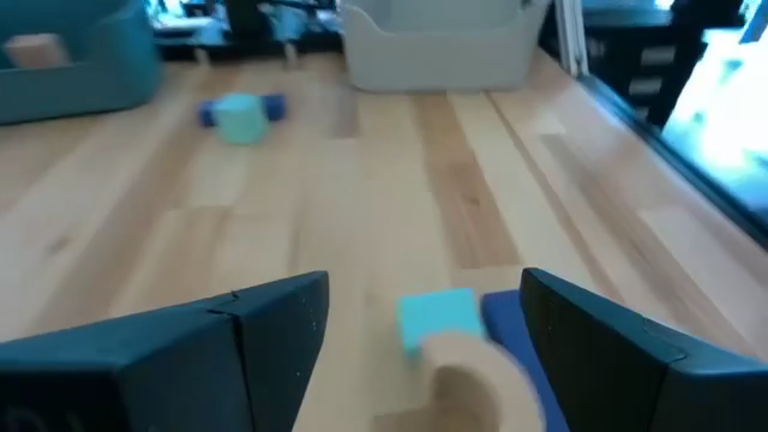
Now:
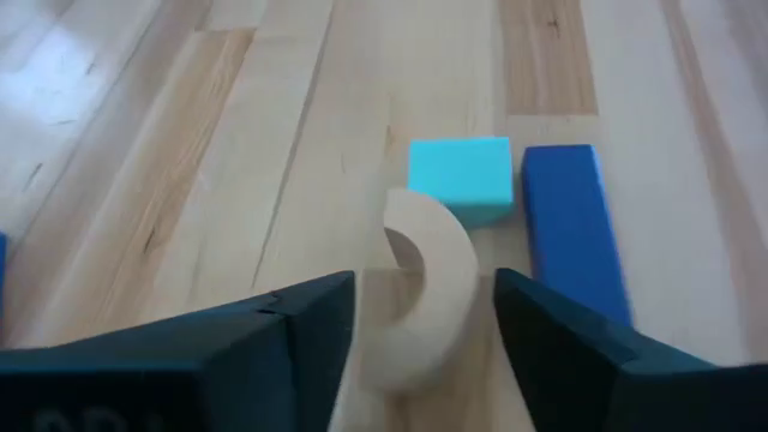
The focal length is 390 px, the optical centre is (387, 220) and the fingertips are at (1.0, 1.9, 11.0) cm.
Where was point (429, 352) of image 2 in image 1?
out of view
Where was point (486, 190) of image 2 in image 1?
[464, 331]
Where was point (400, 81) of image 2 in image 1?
[370, 249]
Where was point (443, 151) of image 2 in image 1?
[424, 303]
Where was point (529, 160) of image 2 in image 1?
[488, 303]
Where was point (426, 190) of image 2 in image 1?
[419, 336]
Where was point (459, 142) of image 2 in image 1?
[434, 295]
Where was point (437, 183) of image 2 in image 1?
[427, 327]
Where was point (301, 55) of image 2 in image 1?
[278, 228]
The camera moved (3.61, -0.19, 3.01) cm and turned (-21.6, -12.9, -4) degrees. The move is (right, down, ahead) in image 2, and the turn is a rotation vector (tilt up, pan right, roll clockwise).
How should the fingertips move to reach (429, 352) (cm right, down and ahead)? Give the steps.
In image 1: out of view, so can't triangulate
Depth ≈ 10.4 cm
Right of the camera = (x - centre x) · depth / focal length = (429 - 387) · 10.4 / 390 = 1.1 cm
Down from the camera = (y - centre y) · depth / focal length = (352 - 220) · 10.4 / 390 = 3.5 cm
From the fingertips = (right, down, depth) - fingertips = (1.1, 3.5, 10.4) - (1.0, 1.9, 11.0) = (0.1, 1.6, -0.6) cm
Between the fingers? maybe
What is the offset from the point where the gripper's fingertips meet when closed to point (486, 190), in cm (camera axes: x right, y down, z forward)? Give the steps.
In image 1: (464, 331)
Lens distortion: small
With the camera's turn undone = (464, 331) rotated by (21.6, 12.9, 4) degrees = (554, 191)
Parallax in x = 554 - 486 = 68 px
Pixels from centre = 554 - 387 = 167 px
Depth = (focal length · move right - pixels from centre · move ahead) / parallax = (390 · 3.61 - 167 · 3.01) / 68 = (1407.9 - 502.67) / 68 = 905.23 / 68 = 13.3 cm
Right of the camera = (x - centre x) · depth / focal length = (486 - 387) · 13.3 / 390 = 3.4 cm
Down from the camera = (y - centre y) · depth / focal length = (190 - 220) · 13.3 / 390 = -1.0 cm
From the fingertips = (right, down, depth) - fingertips = (3.4, -1.0, 13.3) - (1.0, 1.9, 11.0) = (2.4, -2.9, 2.3) cm
Between the fingers? no
